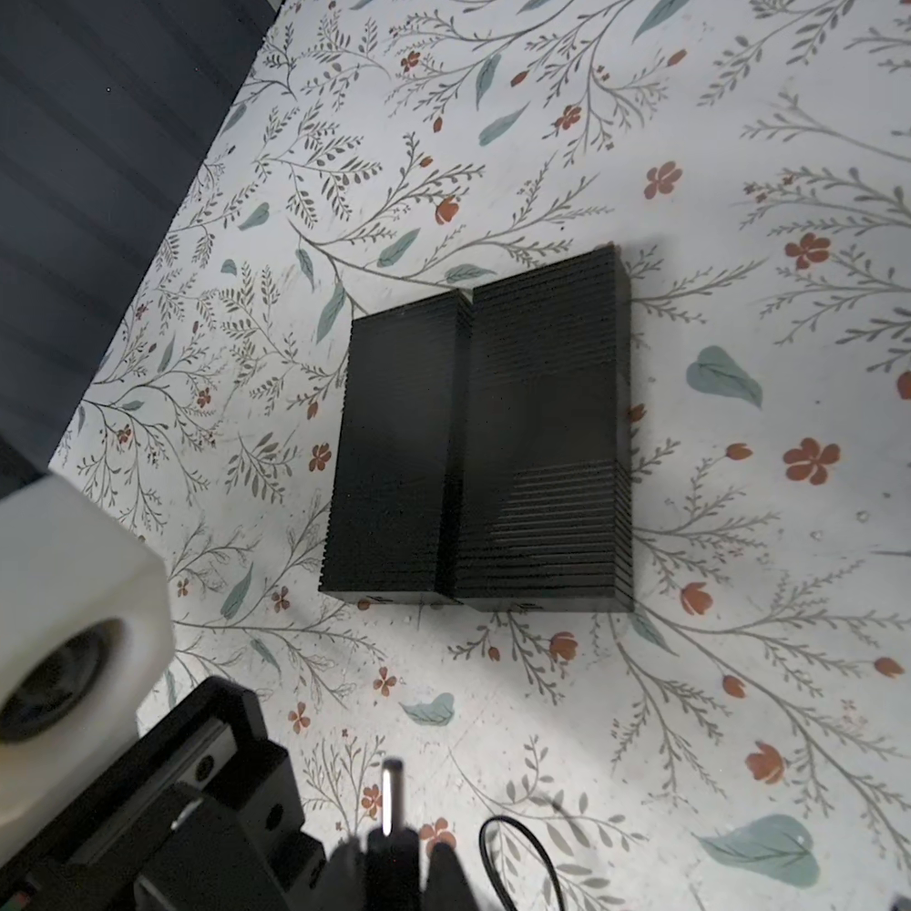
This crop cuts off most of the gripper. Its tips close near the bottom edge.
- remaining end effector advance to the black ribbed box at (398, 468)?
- 20.8 centimetres.
